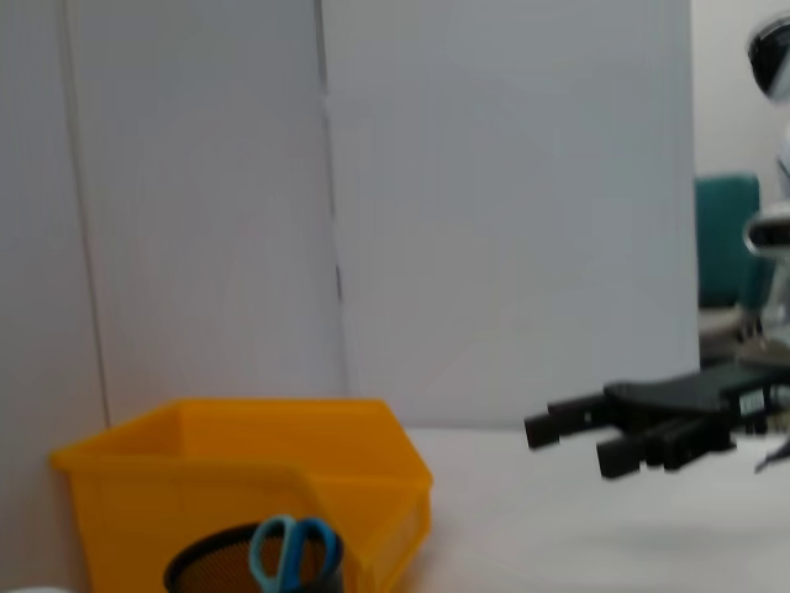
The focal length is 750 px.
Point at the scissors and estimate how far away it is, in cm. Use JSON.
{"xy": [294, 531], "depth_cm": 37.4}
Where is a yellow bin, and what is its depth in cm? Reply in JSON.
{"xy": [199, 468], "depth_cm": 45.4}
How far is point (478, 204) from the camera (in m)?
0.838
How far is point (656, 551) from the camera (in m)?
0.537
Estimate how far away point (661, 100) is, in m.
0.763
